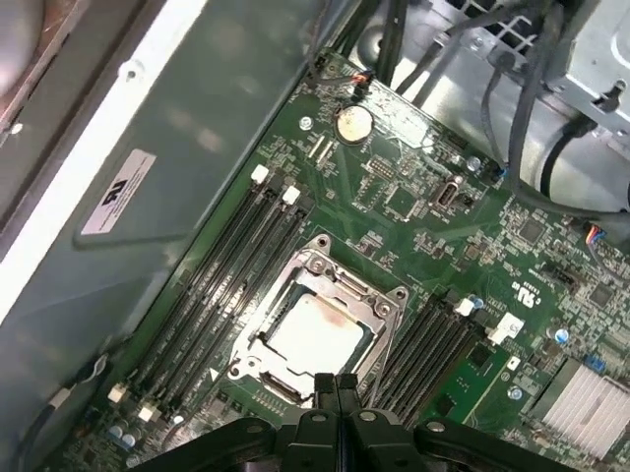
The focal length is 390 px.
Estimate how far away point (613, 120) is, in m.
0.151
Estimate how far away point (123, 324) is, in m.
0.221
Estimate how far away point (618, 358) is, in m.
0.235
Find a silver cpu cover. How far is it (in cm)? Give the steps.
Position in the image: (320, 320)
Opposite edges: (278, 394), (356, 275)
Size in the image = sqrt((356 - 278)**2 + (394 - 275)**2) = 142 px
True size ~ 8.3 cm
Depth = focal length * true size / size in the image = 390 * 8.3 / 142 = 22.8 cm
